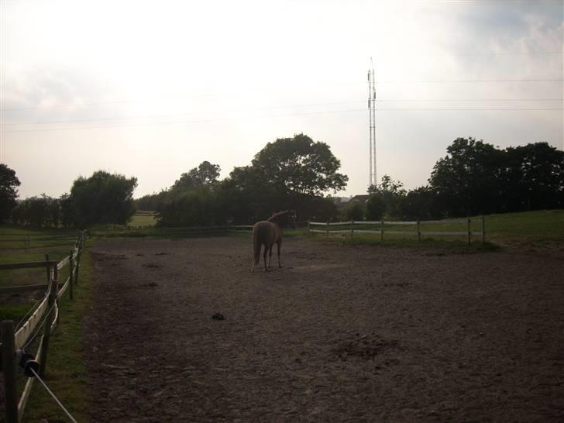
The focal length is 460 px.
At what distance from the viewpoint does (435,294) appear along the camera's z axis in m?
9.73

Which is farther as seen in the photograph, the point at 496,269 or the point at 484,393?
the point at 496,269

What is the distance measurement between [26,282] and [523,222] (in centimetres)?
2472

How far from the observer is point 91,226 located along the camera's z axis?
1946 inches

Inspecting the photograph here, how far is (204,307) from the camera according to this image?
9445 mm

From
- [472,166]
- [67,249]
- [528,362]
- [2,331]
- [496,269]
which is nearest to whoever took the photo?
[2,331]

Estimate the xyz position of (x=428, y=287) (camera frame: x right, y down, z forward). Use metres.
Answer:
(3.43, 1.78, 10.75)

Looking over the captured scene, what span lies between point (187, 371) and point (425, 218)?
4638cm

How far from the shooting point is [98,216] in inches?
1971

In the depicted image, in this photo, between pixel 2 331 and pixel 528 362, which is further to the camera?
pixel 528 362

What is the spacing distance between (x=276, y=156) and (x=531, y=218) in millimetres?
30483

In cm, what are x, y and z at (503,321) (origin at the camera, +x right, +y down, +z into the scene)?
(349, 173, 721)

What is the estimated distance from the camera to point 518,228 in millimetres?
22719

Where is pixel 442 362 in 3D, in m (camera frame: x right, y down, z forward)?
(1.90, 1.79, 5.40)

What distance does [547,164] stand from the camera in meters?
50.3

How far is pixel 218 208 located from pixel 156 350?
42661mm

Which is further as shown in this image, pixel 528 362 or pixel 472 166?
pixel 472 166

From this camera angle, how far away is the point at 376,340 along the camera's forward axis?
6.52 m

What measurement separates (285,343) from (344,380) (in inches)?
64.5

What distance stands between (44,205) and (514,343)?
136 ft

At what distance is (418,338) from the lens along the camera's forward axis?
6484 millimetres

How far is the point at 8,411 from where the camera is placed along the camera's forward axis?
118 inches

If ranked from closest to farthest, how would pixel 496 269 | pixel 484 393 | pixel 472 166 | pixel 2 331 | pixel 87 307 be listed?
pixel 2 331, pixel 484 393, pixel 87 307, pixel 496 269, pixel 472 166
